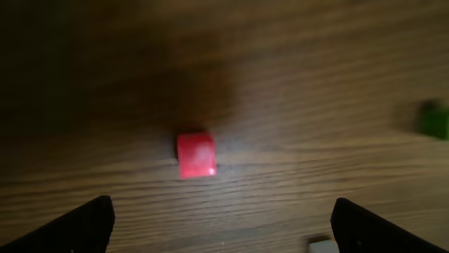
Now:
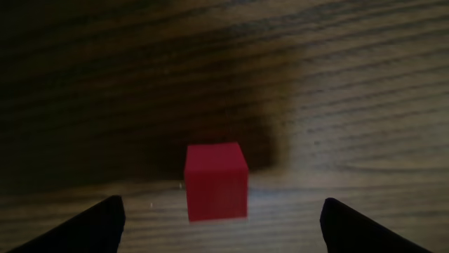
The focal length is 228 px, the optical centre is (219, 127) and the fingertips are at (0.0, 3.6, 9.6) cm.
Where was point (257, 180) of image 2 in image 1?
[223, 159]
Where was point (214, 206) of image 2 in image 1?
[196, 164]
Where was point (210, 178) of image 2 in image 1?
[193, 148]
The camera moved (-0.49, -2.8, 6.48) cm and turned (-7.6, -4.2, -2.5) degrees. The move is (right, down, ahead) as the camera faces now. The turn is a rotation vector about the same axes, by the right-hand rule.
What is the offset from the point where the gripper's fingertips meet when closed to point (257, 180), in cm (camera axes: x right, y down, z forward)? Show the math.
In image 1: (223, 159)
Lens distortion: small
Without the rotation = (223, 159) rotated by (7.6, 4.2, 2.5) degrees = (239, 129)
Disparity in y = 129 - 180 = -51 px
Pixels from centre = 129 - 127 = 2 px
Depth = (focal length × move down - pixels from centre × move ahead) / disparity = (228 × (-2.8) - 2 × 6.48) / (-51) = (-638.4 - 12.96) / (-51) = -651.36 / (-51) = 12.8 cm
Right of the camera = (x - centre x) × depth / focal length = (257 - 219) × 12.8 / 228 = 2.1 cm
Down from the camera = (y - centre y) × depth / focal length = (180 - 127) × 12.8 / 228 = 3.0 cm
Offset = (right, down, depth) - fingertips = (2.1, 3.0, 12.8) - (0.0, 3.6, 9.6) = (2.1, -0.6, 3.2) cm
Between the fingers? no
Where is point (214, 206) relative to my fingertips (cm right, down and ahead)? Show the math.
In image 1: (196, 164)
Lens distortion: small
Without the rotation = (196, 164) rotated by (7.6, 4.2, 2.5) degrees = (212, 133)
Disparity in y = 133 - 206 = -73 px
Pixels from centre = 133 - 127 = 6 px
Depth = (focal length × move down - pixels from centre × move ahead) / disparity = (228 × (-2.8) - 6 × 6.48) / (-73) = (-638.4 - 38.88) / (-73) = -677.28 / (-73) = 9.3 cm
Right of the camera = (x - centre x) × depth / focal length = (214 - 219) × 9.3 / 228 = -0.2 cm
Down from the camera = (y - centre y) × depth / focal length = (206 - 127) × 9.3 / 228 = 3.2 cm
Offset = (right, down, depth) - fingertips = (-0.2, 3.2, 9.3) - (0.0, 3.6, 9.6) = (-0.2, -0.4, -0.3) cm
Between the fingers? yes
